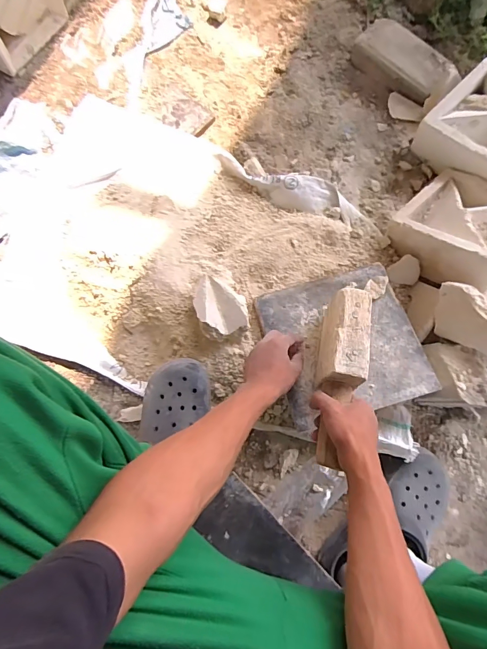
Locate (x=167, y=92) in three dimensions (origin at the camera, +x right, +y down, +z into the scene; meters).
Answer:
(-0.169, -0.512, 0.828)

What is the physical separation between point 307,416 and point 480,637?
1.054 ft

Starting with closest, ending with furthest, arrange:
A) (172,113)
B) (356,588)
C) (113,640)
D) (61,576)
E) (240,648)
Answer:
(61,576) → (113,640) → (240,648) → (356,588) → (172,113)

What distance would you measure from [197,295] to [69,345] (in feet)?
0.912

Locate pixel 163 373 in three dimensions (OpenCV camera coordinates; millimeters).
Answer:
(-131, 80, 612)

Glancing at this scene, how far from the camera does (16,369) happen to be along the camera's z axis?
272mm

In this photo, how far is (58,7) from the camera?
830 mm

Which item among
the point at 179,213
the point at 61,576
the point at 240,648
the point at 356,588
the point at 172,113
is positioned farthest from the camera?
the point at 172,113

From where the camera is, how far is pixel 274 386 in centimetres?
51.0

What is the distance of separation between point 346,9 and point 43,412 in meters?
1.105

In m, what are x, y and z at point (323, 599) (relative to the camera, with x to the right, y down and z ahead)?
(0.083, 0.288, 0.392)

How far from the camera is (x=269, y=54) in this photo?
87.6cm

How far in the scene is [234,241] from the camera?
0.708m

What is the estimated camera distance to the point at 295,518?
0.620m

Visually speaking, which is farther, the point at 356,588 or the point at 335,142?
the point at 335,142

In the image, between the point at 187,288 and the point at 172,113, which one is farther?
the point at 172,113

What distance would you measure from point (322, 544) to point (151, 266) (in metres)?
0.553

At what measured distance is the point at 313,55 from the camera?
34.15 inches

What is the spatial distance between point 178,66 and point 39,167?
38.7 cm

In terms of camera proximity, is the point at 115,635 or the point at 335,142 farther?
the point at 335,142

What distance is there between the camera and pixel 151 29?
872mm

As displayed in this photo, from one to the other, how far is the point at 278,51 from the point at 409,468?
929 mm

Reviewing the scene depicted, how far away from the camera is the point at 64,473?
29.0 cm
